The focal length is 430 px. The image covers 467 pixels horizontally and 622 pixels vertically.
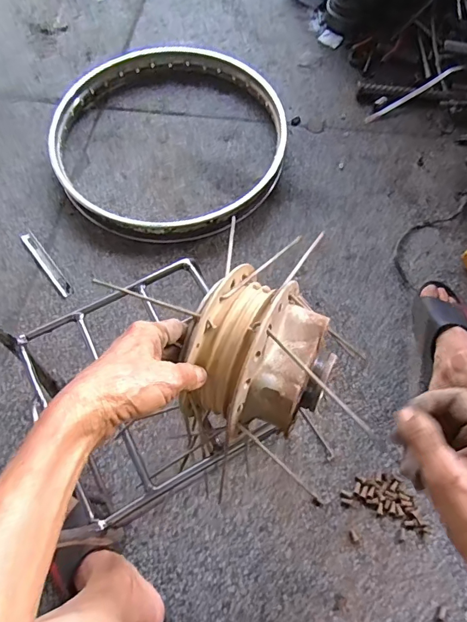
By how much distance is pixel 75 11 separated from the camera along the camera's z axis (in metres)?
1.134

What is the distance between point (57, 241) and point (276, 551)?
0.650 metres

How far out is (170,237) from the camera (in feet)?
2.688

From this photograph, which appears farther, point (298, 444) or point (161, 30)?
point (161, 30)

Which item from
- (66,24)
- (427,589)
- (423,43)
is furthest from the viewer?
(66,24)

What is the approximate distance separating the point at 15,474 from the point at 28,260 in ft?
2.160

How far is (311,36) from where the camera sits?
106.8cm

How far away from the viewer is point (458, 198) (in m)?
0.845

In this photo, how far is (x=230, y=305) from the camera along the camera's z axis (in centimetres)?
37.4

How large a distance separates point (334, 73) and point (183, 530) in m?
1.002

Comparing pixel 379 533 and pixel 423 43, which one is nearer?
pixel 379 533

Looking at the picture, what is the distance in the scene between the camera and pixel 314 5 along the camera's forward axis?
3.661 feet

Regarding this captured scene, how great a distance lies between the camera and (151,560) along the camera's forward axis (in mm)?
600

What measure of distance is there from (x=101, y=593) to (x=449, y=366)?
513 millimetres

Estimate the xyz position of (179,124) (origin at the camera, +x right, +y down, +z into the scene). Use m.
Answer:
(-0.118, -0.411, 0.947)

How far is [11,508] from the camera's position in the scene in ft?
0.700

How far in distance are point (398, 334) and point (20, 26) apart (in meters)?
1.184

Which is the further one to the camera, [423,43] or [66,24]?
[66,24]

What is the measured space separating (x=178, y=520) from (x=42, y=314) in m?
0.412

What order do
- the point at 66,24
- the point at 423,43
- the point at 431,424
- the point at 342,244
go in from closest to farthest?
1. the point at 431,424
2. the point at 342,244
3. the point at 423,43
4. the point at 66,24

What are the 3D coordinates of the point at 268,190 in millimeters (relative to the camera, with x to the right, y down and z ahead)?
(70, -243, 865)

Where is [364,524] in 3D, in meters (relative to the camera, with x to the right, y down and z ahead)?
(0.187, 0.305, 0.616)

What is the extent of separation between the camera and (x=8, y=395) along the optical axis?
2.278 ft
